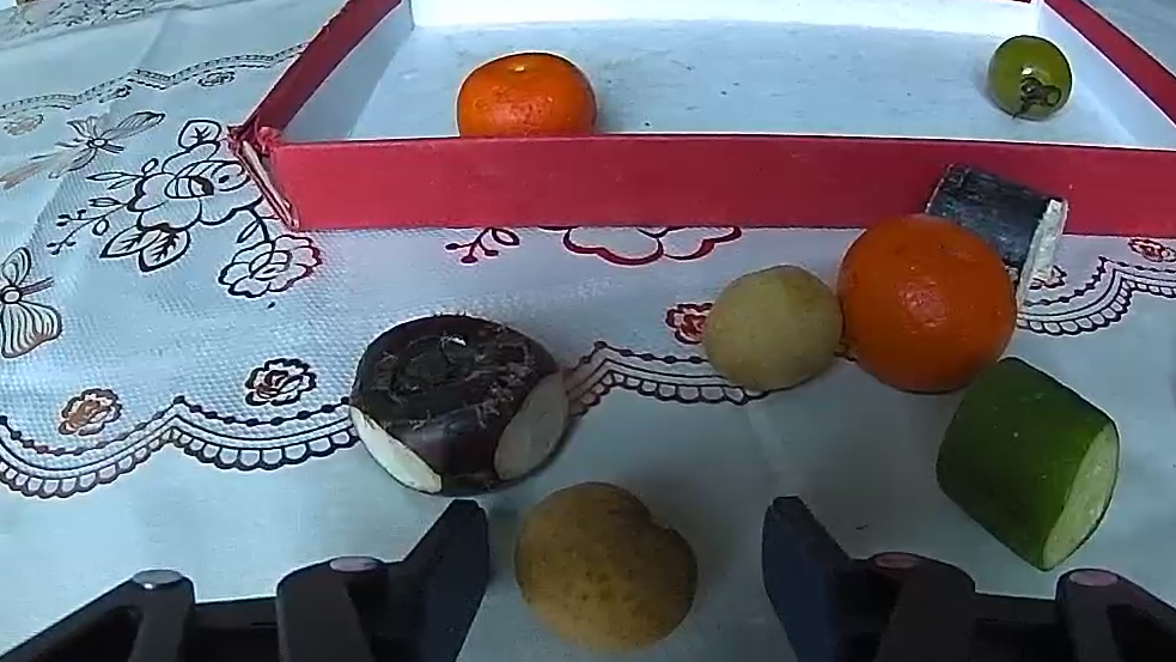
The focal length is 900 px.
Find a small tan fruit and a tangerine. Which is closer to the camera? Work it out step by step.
Small tan fruit: at (605, 565), depth ≈ 14.1 cm
Tangerine: at (528, 95), depth ≈ 26.8 cm
Comparison: 14.1 < 26.8
Closer: small tan fruit
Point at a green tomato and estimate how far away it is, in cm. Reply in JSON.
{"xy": [1030, 77], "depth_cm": 30.7}
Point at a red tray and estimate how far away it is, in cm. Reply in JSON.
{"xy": [755, 194], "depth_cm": 25.1}
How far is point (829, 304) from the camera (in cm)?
19.8
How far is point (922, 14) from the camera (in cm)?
39.8
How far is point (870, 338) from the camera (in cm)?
19.6
